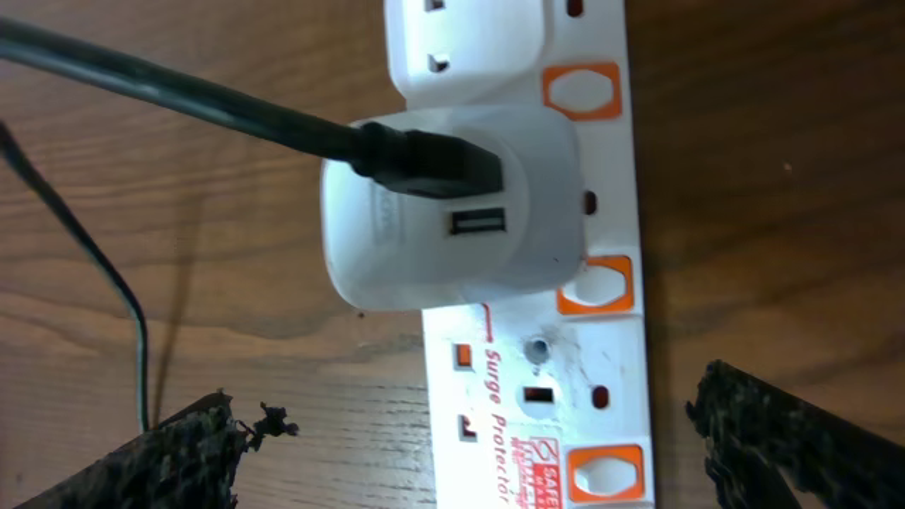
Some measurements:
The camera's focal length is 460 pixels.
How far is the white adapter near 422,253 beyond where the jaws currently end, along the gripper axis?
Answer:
~0.027 m
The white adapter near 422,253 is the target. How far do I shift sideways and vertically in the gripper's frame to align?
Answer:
0.006 m left, 0.025 m up
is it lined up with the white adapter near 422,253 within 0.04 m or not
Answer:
Yep
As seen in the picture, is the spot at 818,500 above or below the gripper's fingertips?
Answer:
Below
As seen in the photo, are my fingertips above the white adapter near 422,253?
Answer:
Nope
